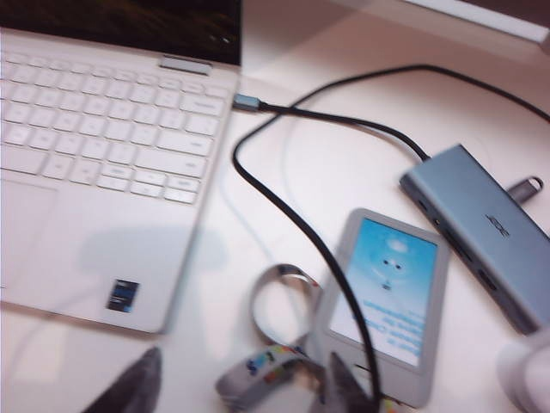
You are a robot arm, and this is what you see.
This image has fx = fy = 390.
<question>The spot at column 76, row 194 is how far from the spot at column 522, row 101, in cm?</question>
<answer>about 34.7 cm</answer>
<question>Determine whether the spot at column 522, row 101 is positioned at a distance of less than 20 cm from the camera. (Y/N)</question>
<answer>N</answer>
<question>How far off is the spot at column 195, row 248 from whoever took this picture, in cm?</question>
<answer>about 25.3 cm</answer>
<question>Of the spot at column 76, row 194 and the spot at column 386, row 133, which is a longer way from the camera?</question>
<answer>the spot at column 386, row 133</answer>
